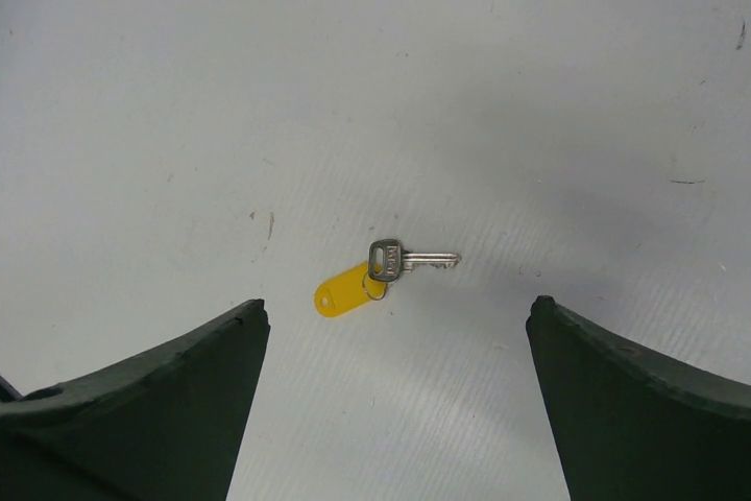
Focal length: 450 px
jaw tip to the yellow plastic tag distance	125 mm
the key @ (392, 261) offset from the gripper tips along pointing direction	79 mm
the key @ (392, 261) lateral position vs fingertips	4 mm left
